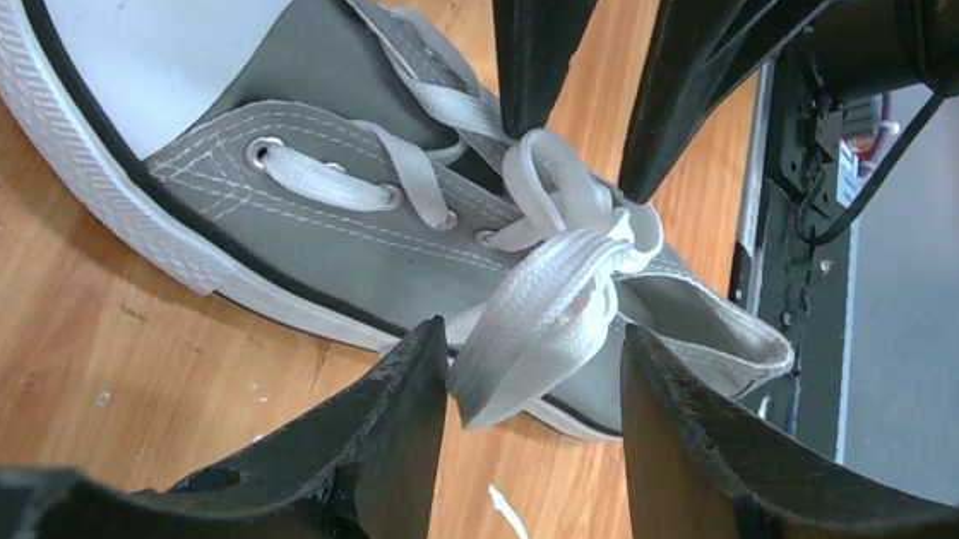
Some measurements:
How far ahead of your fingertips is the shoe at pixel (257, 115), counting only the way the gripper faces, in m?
0.046 metres
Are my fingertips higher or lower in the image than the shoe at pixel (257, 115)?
lower
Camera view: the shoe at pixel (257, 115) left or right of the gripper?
left
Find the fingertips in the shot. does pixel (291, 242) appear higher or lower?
higher
